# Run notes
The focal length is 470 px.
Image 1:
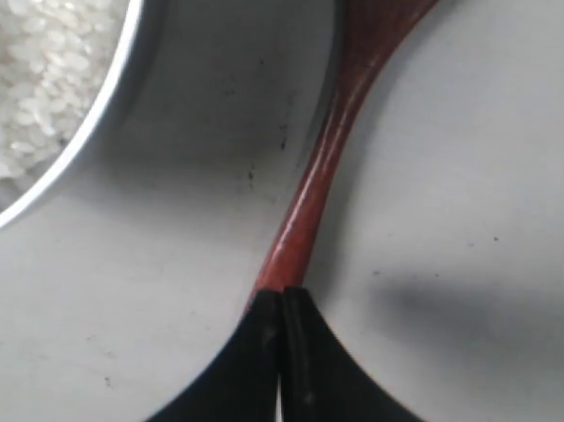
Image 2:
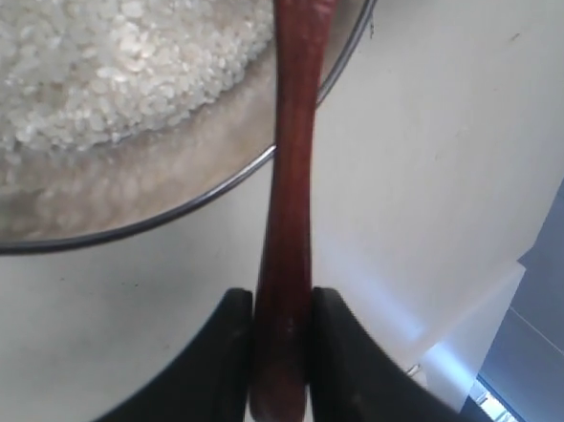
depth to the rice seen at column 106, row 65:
11.6 centimetres
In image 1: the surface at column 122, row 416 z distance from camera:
17.5 centimetres
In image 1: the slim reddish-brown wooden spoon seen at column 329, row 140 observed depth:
13.6 centimetres
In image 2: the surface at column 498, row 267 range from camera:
61.8 centimetres
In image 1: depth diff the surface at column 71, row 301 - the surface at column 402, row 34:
3.4 centimetres
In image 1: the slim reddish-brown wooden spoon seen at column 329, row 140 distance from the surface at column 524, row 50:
5.9 centimetres
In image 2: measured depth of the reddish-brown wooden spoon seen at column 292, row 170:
10.0 centimetres
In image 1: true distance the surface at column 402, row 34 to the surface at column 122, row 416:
15.9 centimetres
